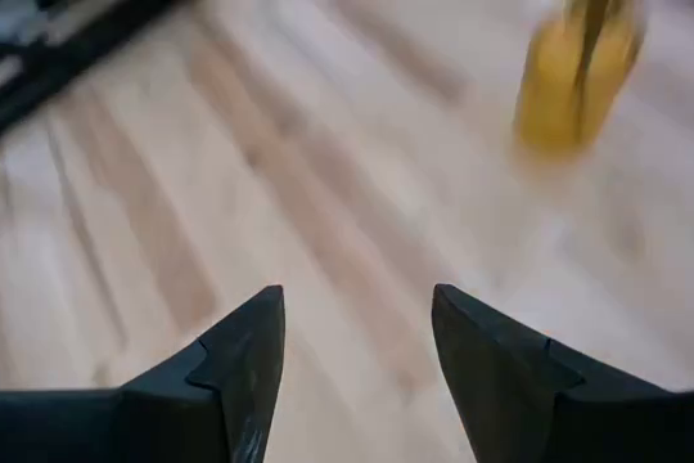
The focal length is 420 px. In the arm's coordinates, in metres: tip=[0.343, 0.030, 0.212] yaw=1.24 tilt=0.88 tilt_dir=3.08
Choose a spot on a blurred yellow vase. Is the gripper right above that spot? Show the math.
Blurred yellow vase: at (578, 71)
Spot straight below the gripper: (429, 392)
Offset right in the picture: about 0.119 m
Offset up in the picture: about 0.172 m
Picture right, in the arm's axes = (cos(yaw), sin(yaw)) = (cos(1.24), sin(1.24)) = (0.325, 0.946)
Picture up, in the arm's axes = (-sin(yaw), cos(yaw)) = (-0.946, 0.325)
Move = offset right * picture right + offset up * picture up = 0.119 * (0.325, 0.946) + 0.172 * (-0.946, 0.325) = (-0.124, 0.168) m
Goal = tip + move = (0.343, 0.030) + (-0.124, 0.168) = (0.219, 0.198) m
Length of the move = sqrt((-0.124)^2 + 0.168^2) = 0.209 m
Lined up (within 0.02 m)? 0.209 >= 0.02, so no
